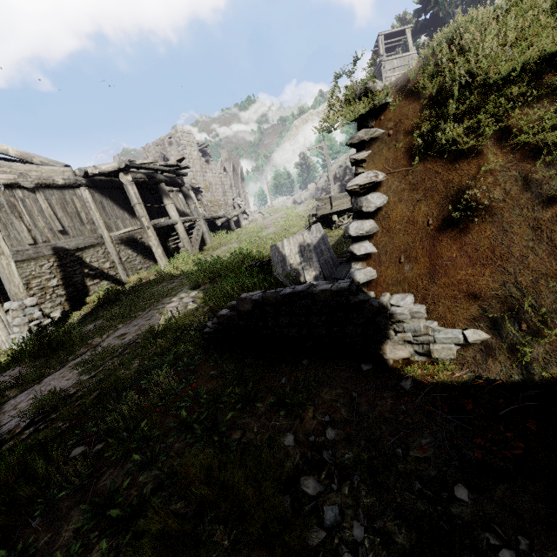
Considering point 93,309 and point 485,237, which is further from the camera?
point 93,309

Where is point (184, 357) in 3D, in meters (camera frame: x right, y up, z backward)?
(-1.52, -1.27, -4.49)

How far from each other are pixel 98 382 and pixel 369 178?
4.80 metres

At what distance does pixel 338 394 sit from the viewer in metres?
2.90

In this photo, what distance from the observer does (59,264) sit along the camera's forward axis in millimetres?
10102

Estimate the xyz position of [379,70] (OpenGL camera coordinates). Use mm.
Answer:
(9931, 20594, -27516)

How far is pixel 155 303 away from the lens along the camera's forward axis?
773 centimetres

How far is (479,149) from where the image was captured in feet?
8.77

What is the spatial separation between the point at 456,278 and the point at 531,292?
0.59m

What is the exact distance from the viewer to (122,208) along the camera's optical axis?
1384cm

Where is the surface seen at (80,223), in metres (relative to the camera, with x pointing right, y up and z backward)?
(-8.16, 2.28, -11.48)

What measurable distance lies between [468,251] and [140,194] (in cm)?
1653

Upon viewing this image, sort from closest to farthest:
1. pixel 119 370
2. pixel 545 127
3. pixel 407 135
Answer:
pixel 545 127 → pixel 407 135 → pixel 119 370

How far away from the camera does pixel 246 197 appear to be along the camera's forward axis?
41938mm

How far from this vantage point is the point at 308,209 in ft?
75.9

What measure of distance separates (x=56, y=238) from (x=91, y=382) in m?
8.53

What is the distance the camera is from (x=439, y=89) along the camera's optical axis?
2.86 m

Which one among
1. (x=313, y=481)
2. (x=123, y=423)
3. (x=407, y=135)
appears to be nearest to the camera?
(x=313, y=481)

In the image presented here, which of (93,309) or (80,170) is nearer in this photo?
(93,309)

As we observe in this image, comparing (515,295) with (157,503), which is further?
(515,295)

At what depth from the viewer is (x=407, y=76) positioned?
3279 mm

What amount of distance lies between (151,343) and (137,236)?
1076 cm

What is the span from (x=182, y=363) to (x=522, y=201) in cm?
450
